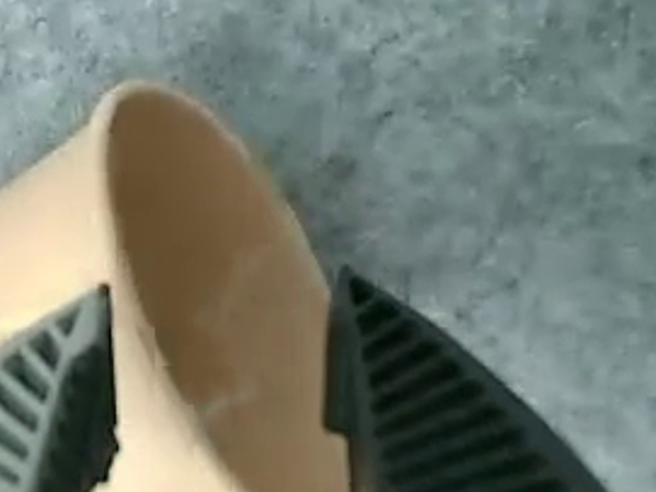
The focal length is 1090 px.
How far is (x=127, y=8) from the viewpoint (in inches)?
8.80

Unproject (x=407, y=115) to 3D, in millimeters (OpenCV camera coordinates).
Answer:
(15, -25, 209)

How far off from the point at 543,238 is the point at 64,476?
119 mm

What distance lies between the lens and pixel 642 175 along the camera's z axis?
20.0cm

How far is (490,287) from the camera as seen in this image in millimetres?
204

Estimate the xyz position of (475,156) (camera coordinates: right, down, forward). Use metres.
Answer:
(0.027, -0.017, 0.206)

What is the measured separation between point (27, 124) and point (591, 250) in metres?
0.116

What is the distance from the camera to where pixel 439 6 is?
0.209 m

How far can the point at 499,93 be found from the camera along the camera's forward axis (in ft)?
0.675

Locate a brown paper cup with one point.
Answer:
[20, 248]

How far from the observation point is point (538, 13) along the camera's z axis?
205 mm

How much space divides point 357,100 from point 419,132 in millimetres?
14

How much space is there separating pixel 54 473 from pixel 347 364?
0.033m

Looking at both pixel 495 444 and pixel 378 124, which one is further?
pixel 378 124

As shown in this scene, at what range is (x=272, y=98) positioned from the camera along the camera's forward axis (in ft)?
0.706

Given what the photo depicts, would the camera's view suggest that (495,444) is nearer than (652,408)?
Yes

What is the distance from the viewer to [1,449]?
0.101 m
